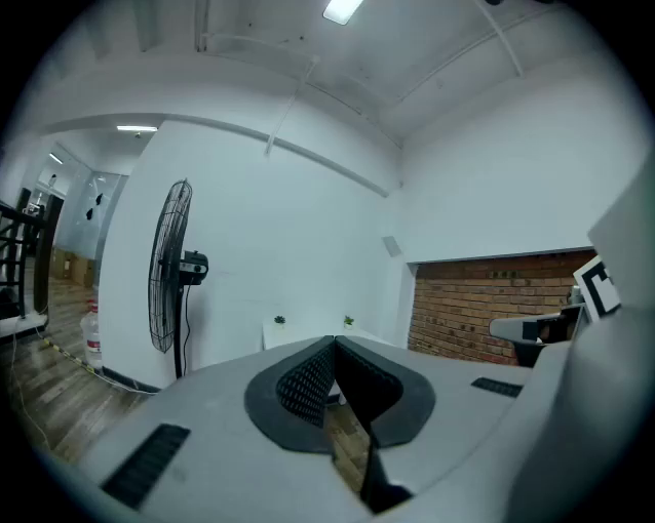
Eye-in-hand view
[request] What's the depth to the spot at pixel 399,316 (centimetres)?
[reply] Approx. 129.0 cm.
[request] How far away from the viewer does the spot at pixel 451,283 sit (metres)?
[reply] Approx. 1.068 m.
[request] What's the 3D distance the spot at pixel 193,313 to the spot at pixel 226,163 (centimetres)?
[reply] Approx. 100.6 cm.
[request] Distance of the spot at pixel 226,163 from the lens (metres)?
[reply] Approx. 0.866 m.
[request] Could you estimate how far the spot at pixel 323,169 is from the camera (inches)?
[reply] Approx. 47.5 in.
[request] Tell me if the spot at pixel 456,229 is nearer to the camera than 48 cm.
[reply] No.
